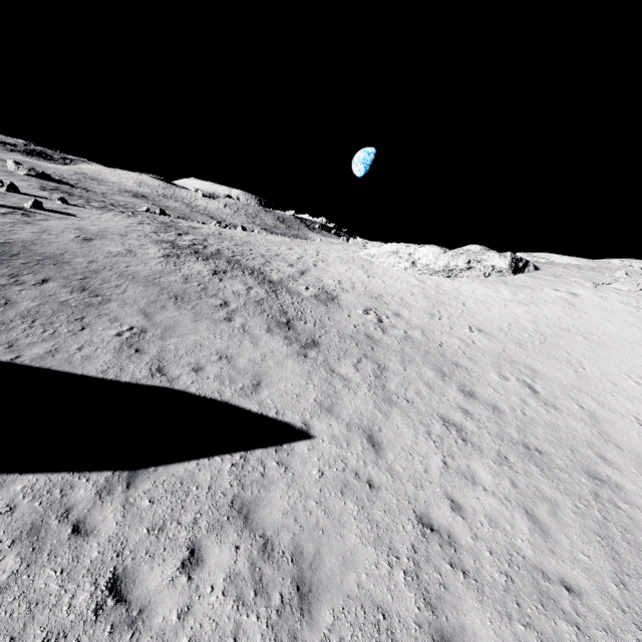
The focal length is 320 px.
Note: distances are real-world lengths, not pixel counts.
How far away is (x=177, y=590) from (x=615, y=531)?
31.8 ft

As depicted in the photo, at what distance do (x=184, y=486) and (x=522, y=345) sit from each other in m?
16.6

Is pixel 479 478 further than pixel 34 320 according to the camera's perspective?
No

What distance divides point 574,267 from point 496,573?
31.9m

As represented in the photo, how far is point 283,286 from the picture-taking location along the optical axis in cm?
2031

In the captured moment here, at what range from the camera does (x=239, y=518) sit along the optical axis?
6289 millimetres

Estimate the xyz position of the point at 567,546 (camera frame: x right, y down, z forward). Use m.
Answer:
(5.49, 5.02, 7.16)

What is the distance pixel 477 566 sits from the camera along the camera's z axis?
21.1ft

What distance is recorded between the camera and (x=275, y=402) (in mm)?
9781

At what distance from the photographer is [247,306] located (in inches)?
626

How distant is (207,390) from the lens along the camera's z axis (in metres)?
9.58

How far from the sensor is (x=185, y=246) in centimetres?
2497

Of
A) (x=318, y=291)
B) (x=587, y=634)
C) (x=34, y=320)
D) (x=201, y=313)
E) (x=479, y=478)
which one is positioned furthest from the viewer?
(x=318, y=291)

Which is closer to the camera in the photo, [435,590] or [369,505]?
[435,590]

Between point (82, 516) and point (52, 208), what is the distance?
31.7m

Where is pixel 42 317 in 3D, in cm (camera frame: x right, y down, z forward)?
(-927, -12, 1070)

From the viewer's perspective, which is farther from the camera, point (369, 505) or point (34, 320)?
point (34, 320)

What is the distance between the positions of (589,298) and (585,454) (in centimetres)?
1670

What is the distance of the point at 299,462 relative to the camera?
311 inches

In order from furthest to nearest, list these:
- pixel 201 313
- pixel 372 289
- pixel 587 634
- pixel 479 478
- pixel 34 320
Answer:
pixel 372 289 > pixel 201 313 > pixel 34 320 > pixel 479 478 > pixel 587 634

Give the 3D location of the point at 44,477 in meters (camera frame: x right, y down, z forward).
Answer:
(-5.28, 3.00, 6.13)

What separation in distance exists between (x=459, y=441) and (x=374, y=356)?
195 inches

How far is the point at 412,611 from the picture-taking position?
215 inches
